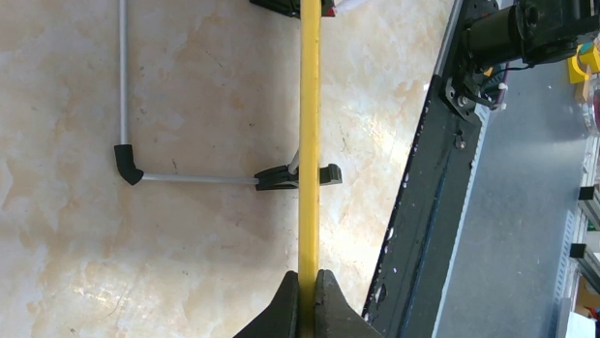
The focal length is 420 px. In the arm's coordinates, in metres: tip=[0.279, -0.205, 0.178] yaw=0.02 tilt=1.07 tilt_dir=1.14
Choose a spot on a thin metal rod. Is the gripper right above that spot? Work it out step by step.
Thin metal rod: pixel (122, 37)
Spot straight below the gripper: (154, 264)
Offset right in the image: about -0.027 m
Offset up in the image: about 0.145 m
Image right, in the arm's axes = (cos(yaw), sin(yaw)) = (cos(0.02), sin(0.02)) = (1.000, 0.020)
Image up, in the arm's axes = (-sin(yaw), cos(yaw)) = (-0.020, 1.000)
Move = offset right * image right + offset up * image up = -0.027 * (1.000, 0.020) + 0.145 * (-0.020, 1.000) = (-0.030, 0.144) m
New position = tip + move = (0.279, -0.205) + (-0.030, 0.144) = (0.249, -0.061) m
Length of the move = sqrt((-0.030)^2 + 0.144^2) = 0.147 m
Lined up (within 0.02 m)? 0.147 >= 0.02, so no
